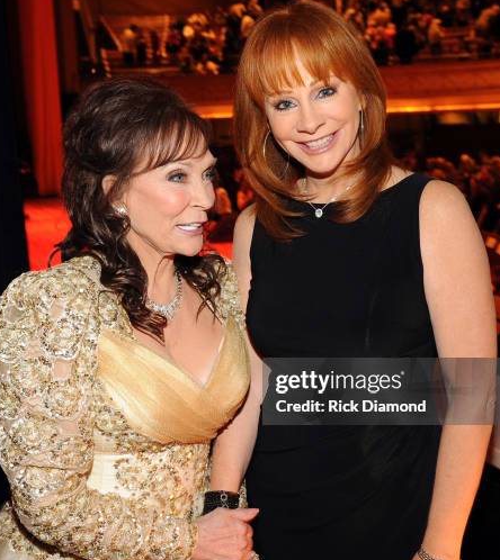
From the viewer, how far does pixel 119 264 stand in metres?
1.48

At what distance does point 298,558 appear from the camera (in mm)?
1692

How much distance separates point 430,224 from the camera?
1.46 meters

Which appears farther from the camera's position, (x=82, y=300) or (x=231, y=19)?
(x=231, y=19)

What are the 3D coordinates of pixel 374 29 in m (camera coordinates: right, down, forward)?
(1.38, -2.79, 9.14)

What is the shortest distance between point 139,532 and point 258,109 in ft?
2.74

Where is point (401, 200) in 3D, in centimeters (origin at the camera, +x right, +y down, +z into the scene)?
(28, -15, 153)

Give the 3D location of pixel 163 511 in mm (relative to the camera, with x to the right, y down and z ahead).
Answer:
(-157, 420, 1492)

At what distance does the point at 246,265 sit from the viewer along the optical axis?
173 cm

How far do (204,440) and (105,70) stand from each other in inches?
339

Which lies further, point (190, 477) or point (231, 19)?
point (231, 19)

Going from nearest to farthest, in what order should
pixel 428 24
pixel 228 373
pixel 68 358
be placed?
1. pixel 68 358
2. pixel 228 373
3. pixel 428 24

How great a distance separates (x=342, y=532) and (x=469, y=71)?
7.31 meters

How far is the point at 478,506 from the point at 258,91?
1.33m

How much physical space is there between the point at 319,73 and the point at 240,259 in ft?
1.46

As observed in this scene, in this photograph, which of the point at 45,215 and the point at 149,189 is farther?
the point at 45,215

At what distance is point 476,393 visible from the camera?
147cm

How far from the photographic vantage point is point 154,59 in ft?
32.4

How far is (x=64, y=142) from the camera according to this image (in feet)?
4.86

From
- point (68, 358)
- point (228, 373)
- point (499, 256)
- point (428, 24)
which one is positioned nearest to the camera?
point (68, 358)

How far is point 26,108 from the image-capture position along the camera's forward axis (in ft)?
25.1

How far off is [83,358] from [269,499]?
58 centimetres

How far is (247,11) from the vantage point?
10.3 m
